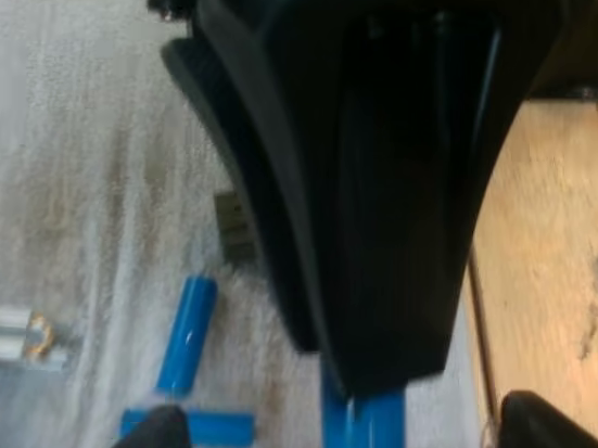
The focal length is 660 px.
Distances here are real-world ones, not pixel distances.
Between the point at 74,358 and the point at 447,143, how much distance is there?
297 millimetres

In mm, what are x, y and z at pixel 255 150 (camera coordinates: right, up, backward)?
(-7, 12, -110)

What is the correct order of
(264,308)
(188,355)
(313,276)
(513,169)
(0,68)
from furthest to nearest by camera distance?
(0,68) → (513,169) → (264,308) → (188,355) → (313,276)

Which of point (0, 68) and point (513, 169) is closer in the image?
point (513, 169)

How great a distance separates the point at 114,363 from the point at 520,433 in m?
0.294

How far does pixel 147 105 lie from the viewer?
427mm

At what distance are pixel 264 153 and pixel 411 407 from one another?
266 mm

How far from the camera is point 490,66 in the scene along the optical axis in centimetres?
9.8

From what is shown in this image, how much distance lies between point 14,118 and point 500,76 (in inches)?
15.19

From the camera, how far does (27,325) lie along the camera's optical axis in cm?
34.1

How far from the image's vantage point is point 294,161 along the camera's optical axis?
9.9cm

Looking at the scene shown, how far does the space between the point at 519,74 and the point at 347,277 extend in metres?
0.042

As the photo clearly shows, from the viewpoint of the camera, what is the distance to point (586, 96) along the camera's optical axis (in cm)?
43.3

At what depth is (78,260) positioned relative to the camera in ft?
1.243

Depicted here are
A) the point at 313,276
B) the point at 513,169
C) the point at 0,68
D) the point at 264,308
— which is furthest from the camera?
the point at 0,68

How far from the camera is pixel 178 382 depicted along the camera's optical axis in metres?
0.336

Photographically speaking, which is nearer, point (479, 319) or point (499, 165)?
point (479, 319)

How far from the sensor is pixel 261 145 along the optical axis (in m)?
0.109

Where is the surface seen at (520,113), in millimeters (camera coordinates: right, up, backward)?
(143, 72, -428)

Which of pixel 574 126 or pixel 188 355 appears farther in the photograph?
pixel 574 126

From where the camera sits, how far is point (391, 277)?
0.113m

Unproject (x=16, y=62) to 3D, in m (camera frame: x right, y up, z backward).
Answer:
(-0.183, 0.105, -0.441)

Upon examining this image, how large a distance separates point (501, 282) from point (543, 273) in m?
0.025
